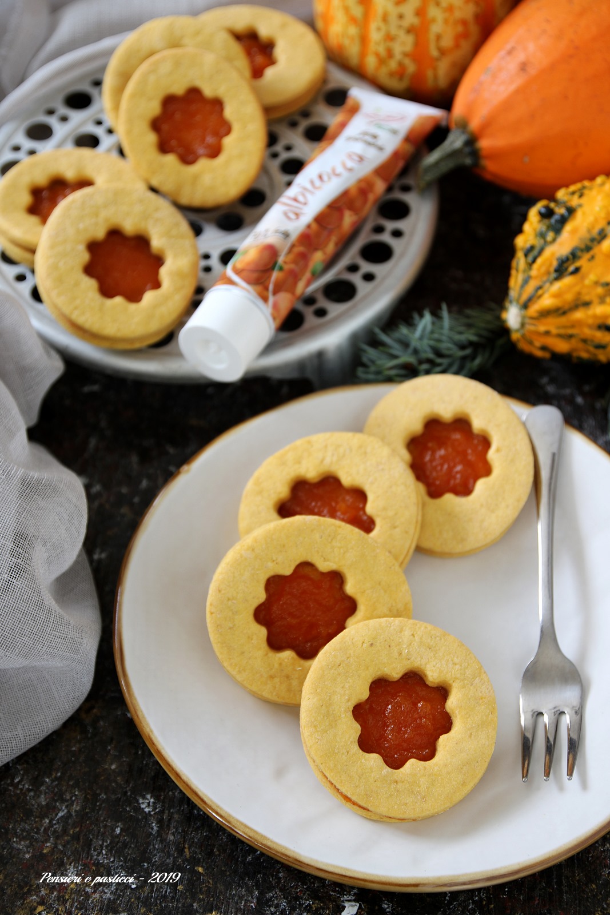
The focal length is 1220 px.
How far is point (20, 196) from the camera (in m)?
0.477
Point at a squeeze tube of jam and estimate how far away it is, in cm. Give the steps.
Location: (305, 229)
Edges: (198, 366), (403, 100)
Apparent size = √((403 - 198)² + (366 - 100)²) = 336 px
True size ≈ 13.0 cm
Distance = focal length × true size / apparent size = 1220 × 13.0 / 336 = 47.2 cm
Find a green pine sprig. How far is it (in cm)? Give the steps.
Location: (434, 346)
Edges: (356, 370), (506, 329)
Apparent size = √((506 - 356)² + (370 - 329)²) = 156 px
True size ≈ 6.1 cm
Distance = focal length × true size / apparent size = 1220 × 6.1 / 156 = 47.7 cm
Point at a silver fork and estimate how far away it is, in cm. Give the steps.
Location: (550, 661)
Edges: (544, 405), (547, 779)
Apparent size = √((547 - 544)² + (779 - 405)²) = 374 px
True size ≈ 12.5 cm
Distance = focal length × true size / apparent size = 1220 × 12.5 / 374 = 40.8 cm
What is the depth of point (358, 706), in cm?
38.4
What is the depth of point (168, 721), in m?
0.395
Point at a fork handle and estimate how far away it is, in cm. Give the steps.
Location: (545, 501)
Edges: (545, 405), (547, 637)
Apparent size = √((547 - 545)² + (637 - 405)²) = 232 px
True size ≈ 8.3 cm
Distance = focal length × true size / apparent size = 1220 × 8.3 / 232 = 43.6 cm
